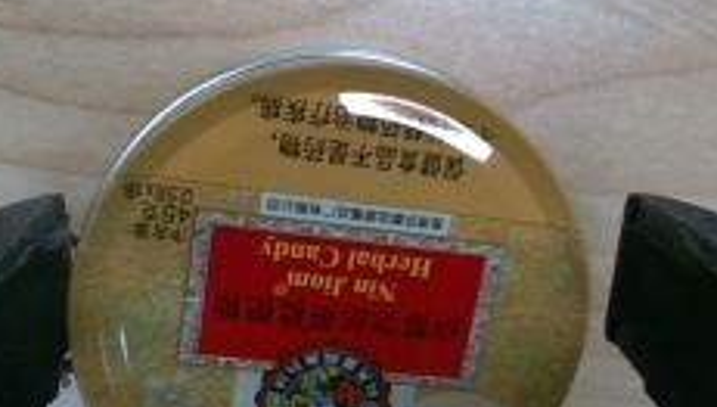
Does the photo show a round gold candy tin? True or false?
true
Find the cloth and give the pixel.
I can't find the cloth in this picture.
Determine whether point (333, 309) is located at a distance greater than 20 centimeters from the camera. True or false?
false
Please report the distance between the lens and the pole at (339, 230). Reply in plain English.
I can't see the pole here.
